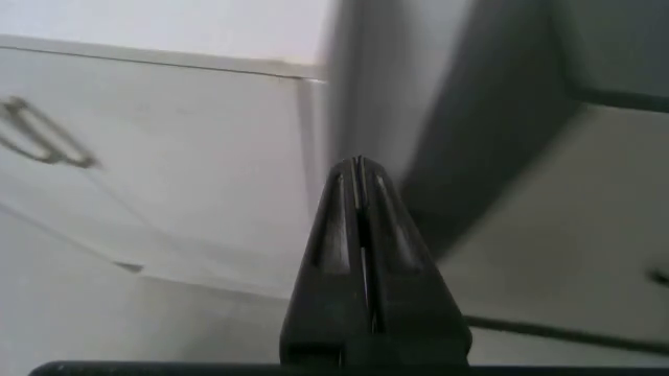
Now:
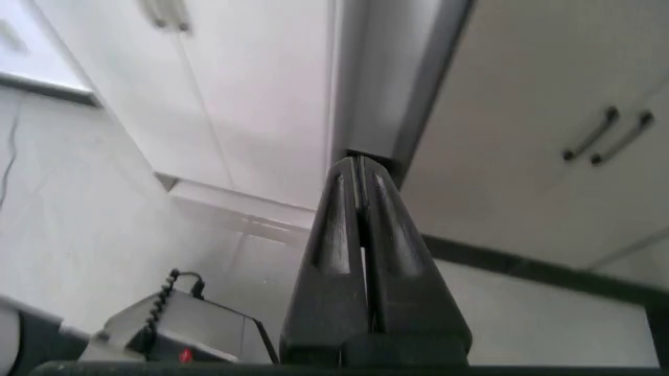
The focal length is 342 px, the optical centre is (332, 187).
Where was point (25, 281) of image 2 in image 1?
out of view
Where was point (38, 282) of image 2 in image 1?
out of view
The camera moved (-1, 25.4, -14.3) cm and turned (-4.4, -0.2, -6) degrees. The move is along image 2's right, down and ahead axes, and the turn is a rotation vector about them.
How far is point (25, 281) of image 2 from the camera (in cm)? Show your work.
In image 1: out of view, so can't triangulate
Depth by eye ≈ 98.9 cm
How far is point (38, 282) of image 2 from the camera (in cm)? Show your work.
In image 1: out of view, so can't triangulate
Depth by eye ≈ 98.9 cm
